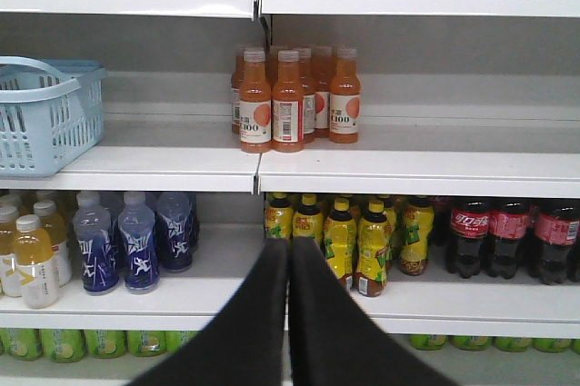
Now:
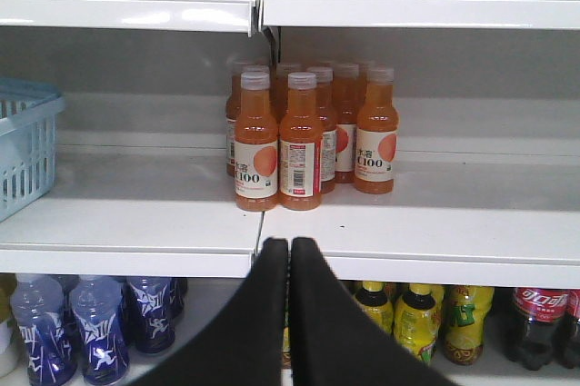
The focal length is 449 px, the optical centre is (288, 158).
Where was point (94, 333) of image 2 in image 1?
[135, 246]
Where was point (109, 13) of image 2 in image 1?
[160, 5]
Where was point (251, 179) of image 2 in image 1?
[252, 128]
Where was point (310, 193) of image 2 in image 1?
[295, 140]
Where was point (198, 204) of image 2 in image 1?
[212, 149]
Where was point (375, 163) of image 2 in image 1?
[343, 119]
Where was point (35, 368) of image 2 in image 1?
[89, 274]
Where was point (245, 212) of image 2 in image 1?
[247, 154]
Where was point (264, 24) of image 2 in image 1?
[262, 13]
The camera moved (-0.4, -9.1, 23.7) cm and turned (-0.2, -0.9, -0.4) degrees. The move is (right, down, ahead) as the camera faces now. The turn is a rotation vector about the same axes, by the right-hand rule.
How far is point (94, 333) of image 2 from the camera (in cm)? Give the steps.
Match in image 1: (135, 246)
Lens distortion: small
Corrected for the turn = (135, 246) rotated by (0.2, 0.9, 0.4) degrees = (142, 243)
Disparity in y = 243 - 333 = -90 px
Pixels from centre = 243 - 158 = 85 px
Depth = (focal length · move down - pixels from centre · move ahead) / disparity = (449 · (-9.1) - 85 · 23.7) / (-90) = (-4085.9 - 2014.5) / (-90) = -6100.4 / (-90) = 67.8 cm
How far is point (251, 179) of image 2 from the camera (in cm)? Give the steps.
Match in image 1: (252, 128)
Lens distortion: small
Corrected for the turn = (252, 128) rotated by (0.2, 0.9, 0.4) degrees = (259, 126)
Disparity in y = 126 - 179 = -53 px
Pixels from centre = 126 - 158 = -32 px
Depth = (focal length · move down - pixels from centre · move ahead) / disparity = (449 · (-9.1) - (-32) · 23.7) / (-53) = (-4085.9 - (-758.4)) / (-53) = -3327.5 / (-53) = 62.8 cm
